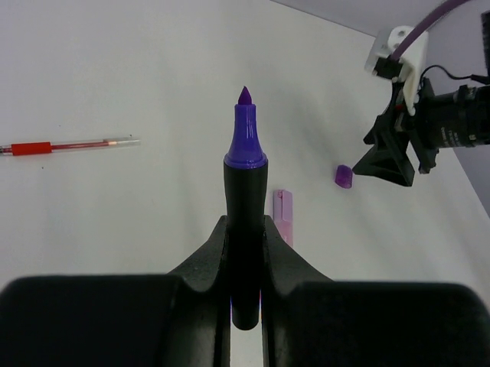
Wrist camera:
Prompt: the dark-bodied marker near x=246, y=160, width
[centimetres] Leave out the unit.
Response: 1.4

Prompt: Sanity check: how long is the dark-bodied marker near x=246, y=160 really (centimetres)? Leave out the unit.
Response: 10.0

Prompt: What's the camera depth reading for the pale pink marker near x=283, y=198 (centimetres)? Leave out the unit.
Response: 37.1

